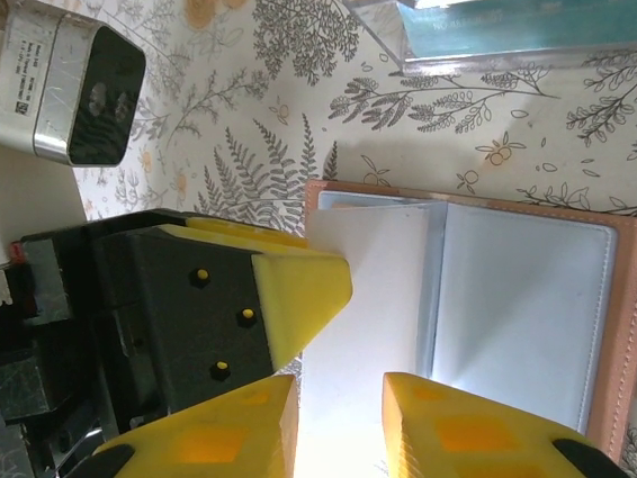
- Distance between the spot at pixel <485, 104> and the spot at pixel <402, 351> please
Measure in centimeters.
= 10.6
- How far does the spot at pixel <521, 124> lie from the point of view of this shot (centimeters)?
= 16.4
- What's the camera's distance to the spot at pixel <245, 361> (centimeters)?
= 12.5
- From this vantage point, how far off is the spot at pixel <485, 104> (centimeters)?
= 17.2
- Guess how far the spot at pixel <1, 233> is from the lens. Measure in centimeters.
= 13.8
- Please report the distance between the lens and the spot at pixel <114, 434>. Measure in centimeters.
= 13.3
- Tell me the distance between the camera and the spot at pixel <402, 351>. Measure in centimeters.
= 17.9
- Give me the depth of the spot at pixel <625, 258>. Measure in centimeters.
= 14.0
